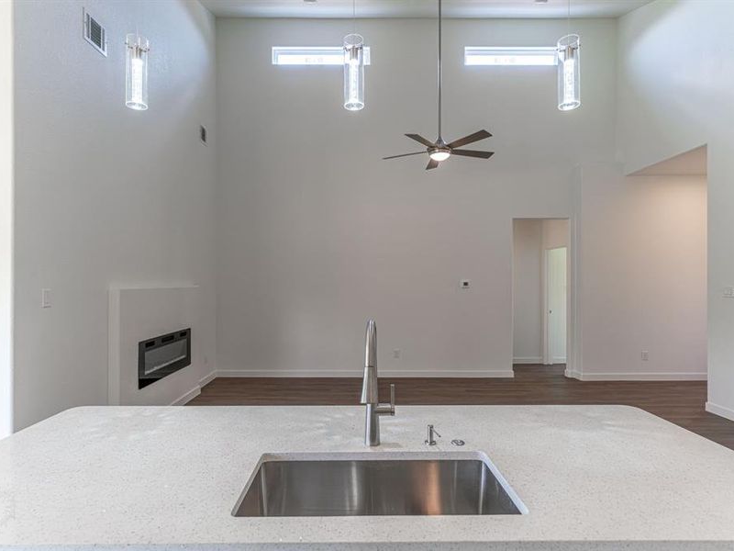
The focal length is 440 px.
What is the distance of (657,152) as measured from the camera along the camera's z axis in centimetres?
529

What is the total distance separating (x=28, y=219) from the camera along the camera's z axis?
2493 mm

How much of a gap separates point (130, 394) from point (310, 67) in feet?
15.2

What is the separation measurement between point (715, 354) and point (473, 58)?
14.9ft

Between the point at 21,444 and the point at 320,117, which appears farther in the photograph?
the point at 320,117

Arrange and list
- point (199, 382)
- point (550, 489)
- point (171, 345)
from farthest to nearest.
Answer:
point (199, 382), point (171, 345), point (550, 489)

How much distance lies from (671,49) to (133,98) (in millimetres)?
5778

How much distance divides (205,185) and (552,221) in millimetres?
5035

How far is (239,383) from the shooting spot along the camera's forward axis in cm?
563

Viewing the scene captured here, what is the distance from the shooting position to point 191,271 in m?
5.06

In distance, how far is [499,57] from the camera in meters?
6.06

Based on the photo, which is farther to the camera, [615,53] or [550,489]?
[615,53]

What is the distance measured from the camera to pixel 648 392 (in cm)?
525

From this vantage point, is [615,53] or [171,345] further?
[615,53]

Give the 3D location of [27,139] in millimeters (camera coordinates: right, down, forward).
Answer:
(-1901, -761, 2456)

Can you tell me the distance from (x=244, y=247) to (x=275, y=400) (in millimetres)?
2191

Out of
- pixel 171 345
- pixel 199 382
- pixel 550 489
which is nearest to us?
pixel 550 489

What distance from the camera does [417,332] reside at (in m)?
5.97

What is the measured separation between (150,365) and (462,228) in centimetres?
409

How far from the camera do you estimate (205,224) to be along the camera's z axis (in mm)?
5514

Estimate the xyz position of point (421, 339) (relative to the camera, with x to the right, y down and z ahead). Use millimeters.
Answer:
(734, 861, 5970)

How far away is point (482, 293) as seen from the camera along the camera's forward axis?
5.97 meters

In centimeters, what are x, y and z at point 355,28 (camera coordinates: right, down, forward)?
(-16, -333, 597)
